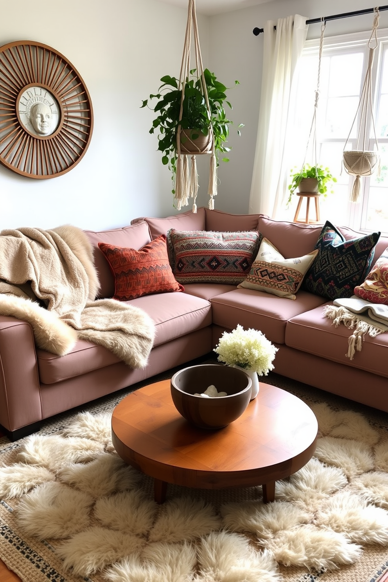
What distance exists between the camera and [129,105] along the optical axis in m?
3.85

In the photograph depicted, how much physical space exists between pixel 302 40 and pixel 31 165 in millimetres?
2214

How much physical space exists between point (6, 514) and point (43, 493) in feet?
0.49

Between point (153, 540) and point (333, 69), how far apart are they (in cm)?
348

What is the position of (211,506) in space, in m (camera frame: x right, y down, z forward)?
(0.07, 0.84, 1.93)

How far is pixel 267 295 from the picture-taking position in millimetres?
3258

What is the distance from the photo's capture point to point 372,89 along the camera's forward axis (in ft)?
11.5

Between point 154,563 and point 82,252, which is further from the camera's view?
point 82,252

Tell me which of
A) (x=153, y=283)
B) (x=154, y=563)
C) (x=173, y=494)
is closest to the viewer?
(x=154, y=563)

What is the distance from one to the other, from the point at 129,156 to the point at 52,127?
30.0 inches

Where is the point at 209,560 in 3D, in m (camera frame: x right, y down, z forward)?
(0.05, 0.90, 1.66)

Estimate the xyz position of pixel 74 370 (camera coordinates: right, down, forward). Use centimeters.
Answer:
(-59, 39, 244)

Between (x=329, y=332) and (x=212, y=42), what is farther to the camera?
(x=212, y=42)

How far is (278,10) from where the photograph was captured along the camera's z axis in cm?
390

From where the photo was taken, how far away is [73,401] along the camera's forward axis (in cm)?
255

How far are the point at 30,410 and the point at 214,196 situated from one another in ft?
9.94

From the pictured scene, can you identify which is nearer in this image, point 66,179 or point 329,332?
point 329,332

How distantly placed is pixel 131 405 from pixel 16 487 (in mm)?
562

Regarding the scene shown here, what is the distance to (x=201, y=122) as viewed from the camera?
225 cm

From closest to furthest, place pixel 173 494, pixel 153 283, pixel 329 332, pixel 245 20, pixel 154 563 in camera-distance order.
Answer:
pixel 154 563 → pixel 173 494 → pixel 329 332 → pixel 153 283 → pixel 245 20

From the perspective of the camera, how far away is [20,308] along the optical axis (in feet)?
7.73

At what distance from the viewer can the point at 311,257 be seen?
325 centimetres

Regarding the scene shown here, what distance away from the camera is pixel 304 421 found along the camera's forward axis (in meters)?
2.01
